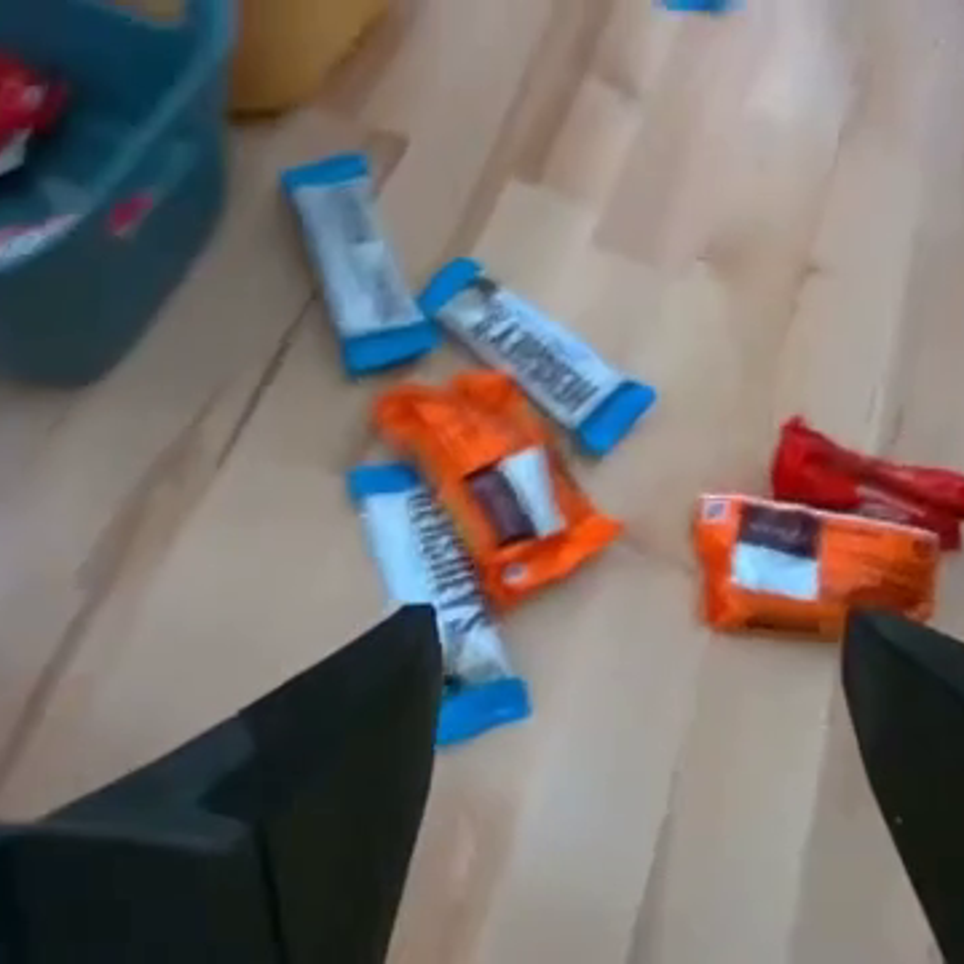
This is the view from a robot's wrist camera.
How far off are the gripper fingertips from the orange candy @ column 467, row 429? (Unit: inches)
about 8 inches
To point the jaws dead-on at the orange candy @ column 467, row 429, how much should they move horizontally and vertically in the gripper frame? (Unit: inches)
left 2 inches, down 1 inch
